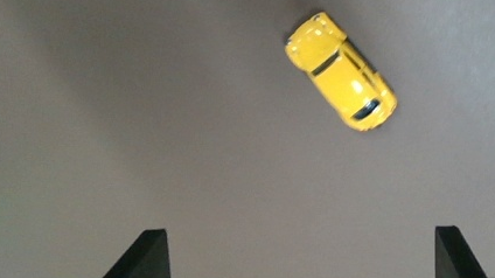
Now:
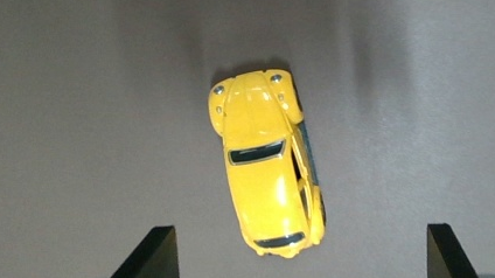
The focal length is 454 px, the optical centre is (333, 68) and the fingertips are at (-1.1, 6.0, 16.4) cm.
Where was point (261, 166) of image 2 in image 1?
[331, 69]
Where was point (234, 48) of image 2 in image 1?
[286, 16]
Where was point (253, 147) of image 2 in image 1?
[322, 62]
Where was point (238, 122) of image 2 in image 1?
[308, 53]
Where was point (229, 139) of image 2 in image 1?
[307, 66]
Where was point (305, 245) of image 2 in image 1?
[385, 110]
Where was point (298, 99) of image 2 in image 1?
[337, 25]
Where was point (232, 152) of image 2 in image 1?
[312, 71]
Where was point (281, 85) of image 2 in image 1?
[322, 20]
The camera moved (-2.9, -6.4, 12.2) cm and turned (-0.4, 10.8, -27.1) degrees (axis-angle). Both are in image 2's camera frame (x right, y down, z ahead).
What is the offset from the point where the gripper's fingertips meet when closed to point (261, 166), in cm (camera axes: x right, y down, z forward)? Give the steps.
Match in image 1: (331, 69)
Lens distortion: small
With the camera's turn undone = (331, 69) rotated by (0.4, -10.8, 27.1) degrees = (248, 45)
Disparity in y = 45 - 166 = -121 px
Pixels from centre = 45 - 68 = -23 px
Depth = (focal length × move down - pixels from centre × move ahead) / disparity = (454 × (-6.4) - (-23) × 12.2) / (-121) = (-2905.6 - (-280.6)) / (-121) = -2625 / (-121) = 21.7 cm
Right of the camera = (x - centre x) × depth / focal length = (261 - 333) × 21.7 / 454 = -3.4 cm
Down from the camera = (y - centre y) × depth / focal length = (166 - 68) × 21.7 / 454 = 4.7 cm
From the fingertips = (right, down, depth) - fingertips = (-3.4, 4.7, 21.7) - (-1.1, 6.0, 16.4) = (-2.3, -1.3, 5.3) cm
Would the fingertips close on that exact spot? no
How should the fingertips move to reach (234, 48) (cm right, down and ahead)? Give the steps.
Match in image 1: (286, 16)
Lens distortion: small
With the camera's turn undone = (286, 16) rotated by (0.4, -10.8, 27.1) degrees = (231, -25)
Disparity in y = -25 - 48 = -73 px
Pixels from centre = -25 - 68 = -93 px
Depth = (focal length × move down - pixels from centre × move ahead) / disparity = (454 × (-6.4) - (-93) × 12.2) / (-73) = (-2905.6 - (-1134.6)) / (-73) = -1771 / (-73) = 24.3 cm
Right of the camera = (x - centre x) × depth / focal length = (234 - 333) × 24.3 / 454 = -5.3 cm
Down from the camera = (y - centre y) × depth / focal length = (48 - 68) × 24.3 / 454 = -1.1 cm
From the fingertips = (right, down, depth) - fingertips = (-5.3, -1.1, 24.3) - (-1.1, 6.0, 16.4) = (-4.2, -7.1, 7.9) cm
Would the fingertips close on that exact spot? no
